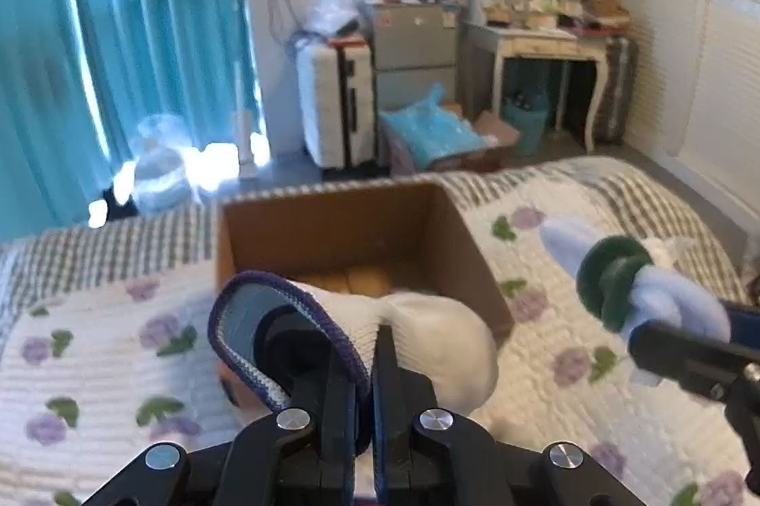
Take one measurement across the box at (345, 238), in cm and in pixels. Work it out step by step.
True size: about 24.4 cm
Opposite edges: (220, 213), (489, 268)
Size in the image = sqrt((489 - 220)^2 + (268 - 213)^2) = 275 px
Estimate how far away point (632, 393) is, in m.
0.30
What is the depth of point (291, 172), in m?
2.07
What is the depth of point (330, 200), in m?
0.40
